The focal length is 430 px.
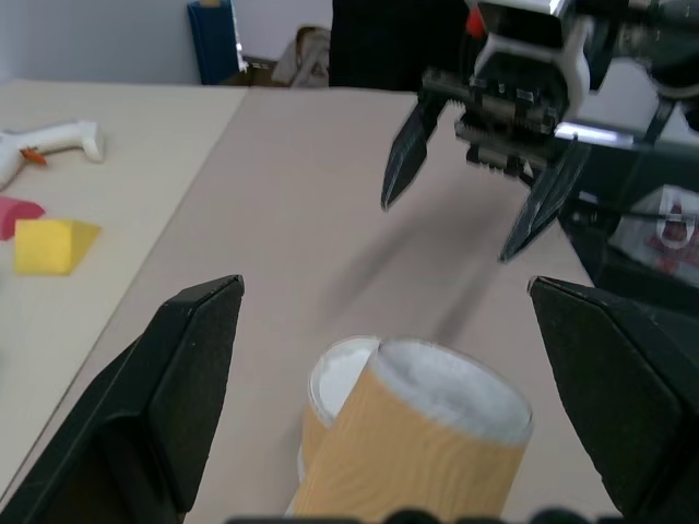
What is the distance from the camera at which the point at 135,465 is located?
0.197 feet

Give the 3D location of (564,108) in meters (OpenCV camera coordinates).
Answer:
(0.113, -0.082, 0.225)

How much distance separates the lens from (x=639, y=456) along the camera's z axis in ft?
0.22

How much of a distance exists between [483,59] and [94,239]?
35.4 cm

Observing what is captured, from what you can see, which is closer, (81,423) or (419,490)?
(81,423)

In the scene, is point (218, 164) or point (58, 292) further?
point (218, 164)

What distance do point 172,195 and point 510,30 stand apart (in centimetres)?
35.5

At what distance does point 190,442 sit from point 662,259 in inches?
58.96

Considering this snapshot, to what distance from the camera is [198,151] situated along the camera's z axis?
51.6 cm

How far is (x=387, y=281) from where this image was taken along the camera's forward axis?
0.36 meters

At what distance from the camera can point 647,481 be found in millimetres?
65

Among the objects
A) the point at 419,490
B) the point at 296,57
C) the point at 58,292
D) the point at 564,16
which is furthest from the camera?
the point at 296,57

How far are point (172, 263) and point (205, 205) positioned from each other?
3.44 inches

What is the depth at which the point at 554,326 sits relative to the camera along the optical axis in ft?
0.31

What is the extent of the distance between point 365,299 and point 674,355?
0.28 m

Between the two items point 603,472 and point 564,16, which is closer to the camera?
point 603,472

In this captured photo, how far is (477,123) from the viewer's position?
0.24m

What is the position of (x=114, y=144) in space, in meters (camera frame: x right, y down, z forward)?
(-0.288, -0.147, 0.524)

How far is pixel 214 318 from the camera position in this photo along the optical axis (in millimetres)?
83

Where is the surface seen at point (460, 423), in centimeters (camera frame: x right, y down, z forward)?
(3.1, 4.4, 11.9)

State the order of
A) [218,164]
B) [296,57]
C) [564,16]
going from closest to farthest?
1. [564,16]
2. [218,164]
3. [296,57]

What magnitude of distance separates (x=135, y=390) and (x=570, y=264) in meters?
0.39

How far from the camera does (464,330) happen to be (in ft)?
1.06
